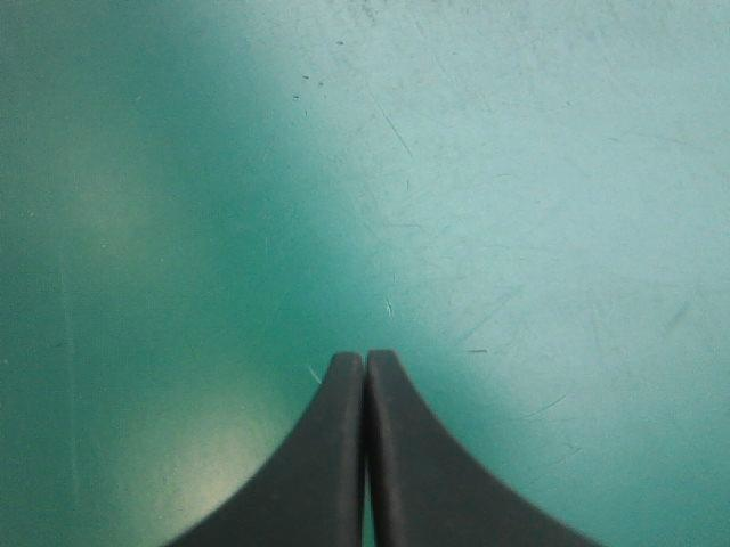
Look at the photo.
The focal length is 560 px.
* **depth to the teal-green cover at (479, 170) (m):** 0.312
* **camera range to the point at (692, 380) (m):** 0.274
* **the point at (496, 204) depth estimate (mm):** 307
